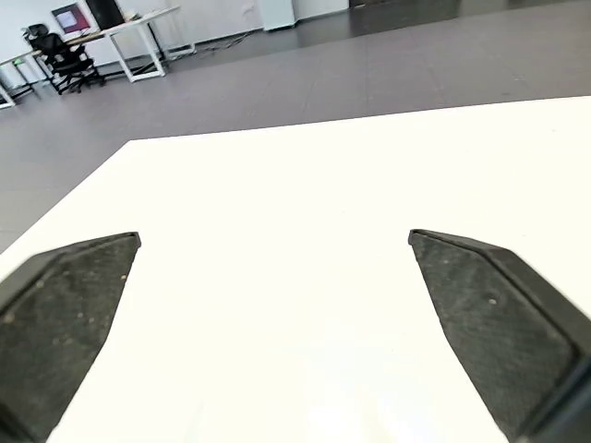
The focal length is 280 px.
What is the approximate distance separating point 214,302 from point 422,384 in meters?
0.166

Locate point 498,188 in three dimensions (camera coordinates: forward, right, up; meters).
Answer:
(0.269, 0.198, 0.042)

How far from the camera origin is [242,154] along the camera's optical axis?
1.490 feet

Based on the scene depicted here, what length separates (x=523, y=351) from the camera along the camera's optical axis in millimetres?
55

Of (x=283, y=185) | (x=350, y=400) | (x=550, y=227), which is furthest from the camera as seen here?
(x=283, y=185)

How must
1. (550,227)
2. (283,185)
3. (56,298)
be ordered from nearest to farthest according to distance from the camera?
1. (56,298)
2. (550,227)
3. (283,185)

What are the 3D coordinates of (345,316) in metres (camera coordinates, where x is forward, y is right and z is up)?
(0.206, 0.039, -0.062)

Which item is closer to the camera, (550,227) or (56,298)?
(56,298)

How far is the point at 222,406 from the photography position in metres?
0.178

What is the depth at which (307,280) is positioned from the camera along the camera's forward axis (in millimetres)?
238

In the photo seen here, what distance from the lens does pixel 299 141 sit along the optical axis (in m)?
0.440

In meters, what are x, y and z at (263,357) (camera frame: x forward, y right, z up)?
(0.197, -0.020, -0.088)

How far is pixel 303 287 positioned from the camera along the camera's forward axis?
0.234m

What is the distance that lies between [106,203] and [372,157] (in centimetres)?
40.4

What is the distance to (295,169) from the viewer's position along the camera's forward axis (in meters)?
0.382

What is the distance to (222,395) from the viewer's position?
0.183 metres

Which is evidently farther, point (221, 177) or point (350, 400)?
point (221, 177)

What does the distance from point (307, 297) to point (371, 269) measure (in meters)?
0.058

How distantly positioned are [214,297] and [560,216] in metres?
0.300

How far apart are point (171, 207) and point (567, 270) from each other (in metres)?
0.410

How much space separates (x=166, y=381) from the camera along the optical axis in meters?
0.199

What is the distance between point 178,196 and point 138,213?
59 millimetres

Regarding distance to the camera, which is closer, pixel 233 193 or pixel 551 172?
pixel 551 172
